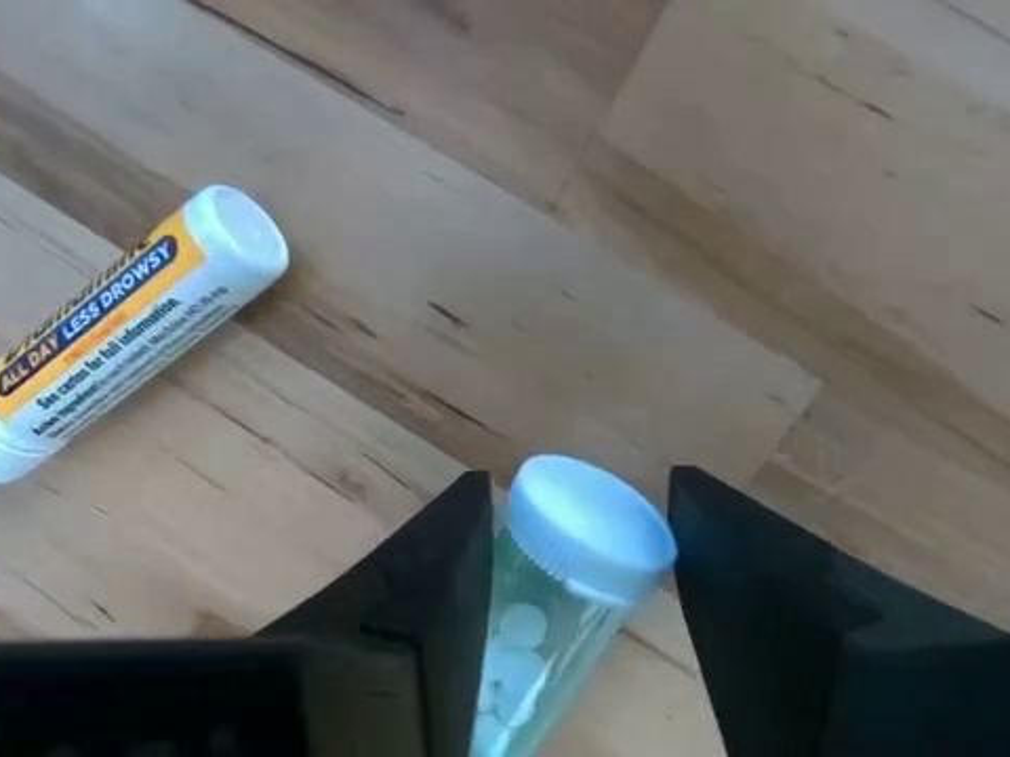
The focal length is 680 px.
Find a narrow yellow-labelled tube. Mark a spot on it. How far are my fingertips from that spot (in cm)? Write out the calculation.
Where the fingertips would meet: pixel (590, 494), depth ≈ 10.9 cm
Narrow yellow-labelled tube: pixel (209, 259), depth ≈ 10.4 cm
Forward = object depth - fingertip depth = 10.4 - 10.9 = -0.5 cm
Right of the fingertips ≈ -5.9 cm
Down from the fingertips ≈ -3.7 cm
Total distance = √(forward² + right² + down²) = √((-0.5)² + (-5.9)² + (-3.7)²) = 7.0 cm
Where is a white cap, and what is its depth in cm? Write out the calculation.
Location: (588, 526)
Edge pixels: (518, 474), (657, 583)
Apparent size = √((657 - 518)² + (583 - 474)²) = 177 px
True size ≈ 2.5 cm
Distance from the camera = focal length · true size / apparent size = 680 · 2.5 / 177 = 9.6 cm
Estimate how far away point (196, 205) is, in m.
0.103
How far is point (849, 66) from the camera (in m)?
0.094
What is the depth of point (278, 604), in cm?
13.1
